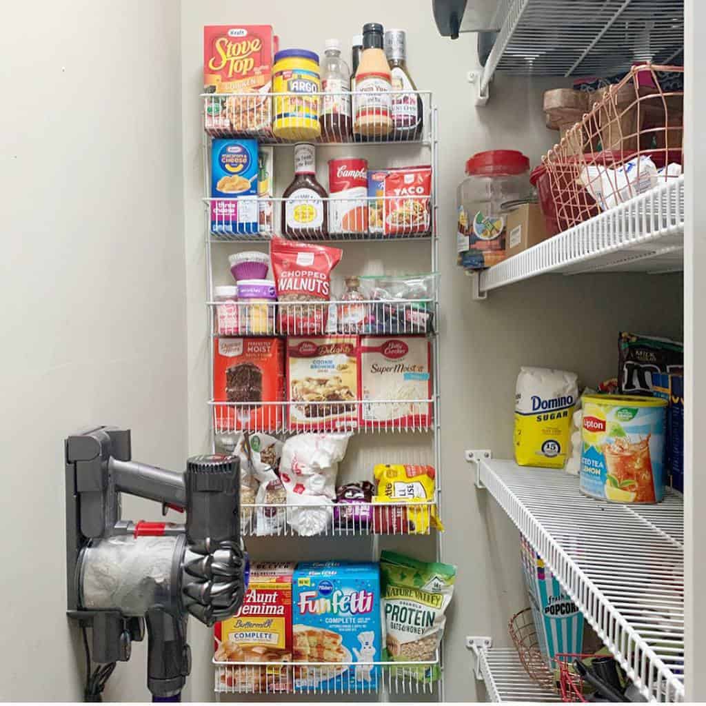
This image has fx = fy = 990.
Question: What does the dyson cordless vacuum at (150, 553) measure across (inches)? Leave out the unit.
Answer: 8.7

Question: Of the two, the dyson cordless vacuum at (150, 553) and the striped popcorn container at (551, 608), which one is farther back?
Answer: striped popcorn container

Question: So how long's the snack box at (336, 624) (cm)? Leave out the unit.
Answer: 21.8

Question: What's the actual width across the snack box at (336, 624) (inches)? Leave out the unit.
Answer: 5.8

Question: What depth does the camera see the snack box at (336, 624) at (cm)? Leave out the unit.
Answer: 166.6

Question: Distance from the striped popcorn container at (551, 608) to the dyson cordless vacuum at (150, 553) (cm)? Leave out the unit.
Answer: 67.8

